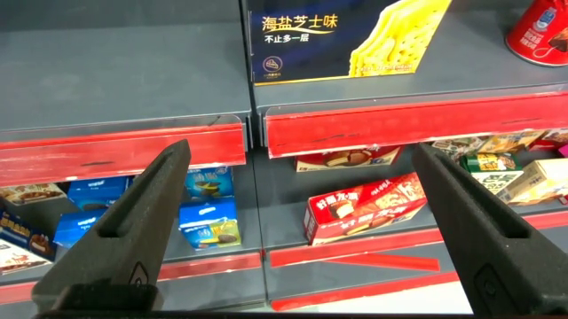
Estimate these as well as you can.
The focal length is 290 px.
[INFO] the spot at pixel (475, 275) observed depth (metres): 0.085
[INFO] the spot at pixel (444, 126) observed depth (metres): 0.257
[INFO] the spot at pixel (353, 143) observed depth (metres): 0.249
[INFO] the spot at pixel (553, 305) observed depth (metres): 0.065
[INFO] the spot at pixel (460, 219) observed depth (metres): 0.092
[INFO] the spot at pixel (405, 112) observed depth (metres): 0.243
